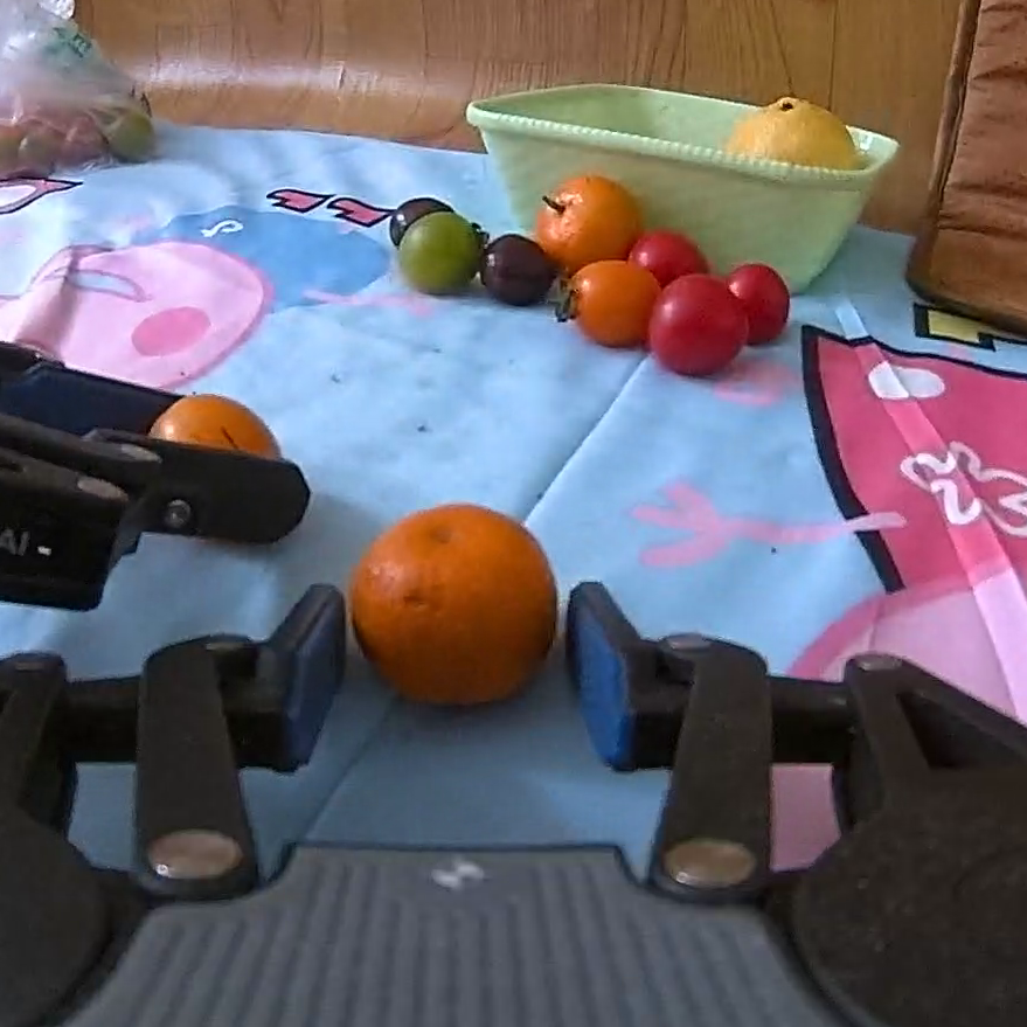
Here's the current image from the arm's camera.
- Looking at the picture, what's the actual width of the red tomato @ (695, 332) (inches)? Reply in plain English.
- Side to side, the width of the red tomato @ (695, 332) is about 1.1 inches.
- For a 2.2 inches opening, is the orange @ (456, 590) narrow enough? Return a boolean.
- true
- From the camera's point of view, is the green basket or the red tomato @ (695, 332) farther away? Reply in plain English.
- Of the red tomato @ (695, 332) and the green basket, the one farther from the camera is the green basket.
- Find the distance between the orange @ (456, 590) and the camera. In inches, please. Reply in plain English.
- The depth of the orange @ (456, 590) is 5.0 inches.
